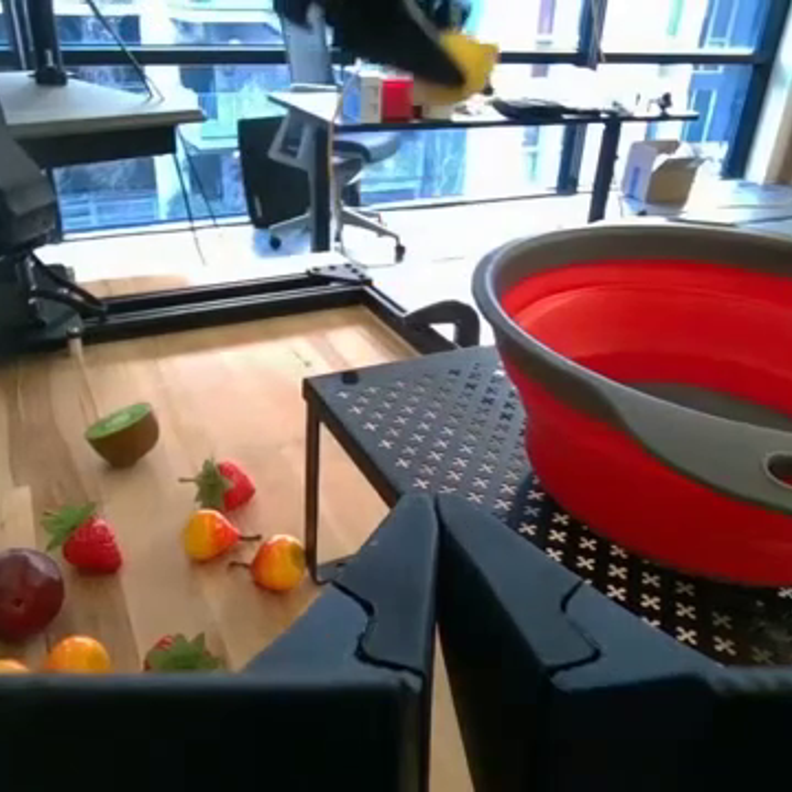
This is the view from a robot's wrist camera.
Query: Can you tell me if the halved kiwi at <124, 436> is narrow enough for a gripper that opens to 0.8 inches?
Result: No
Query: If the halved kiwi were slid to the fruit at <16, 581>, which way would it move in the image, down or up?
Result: Down
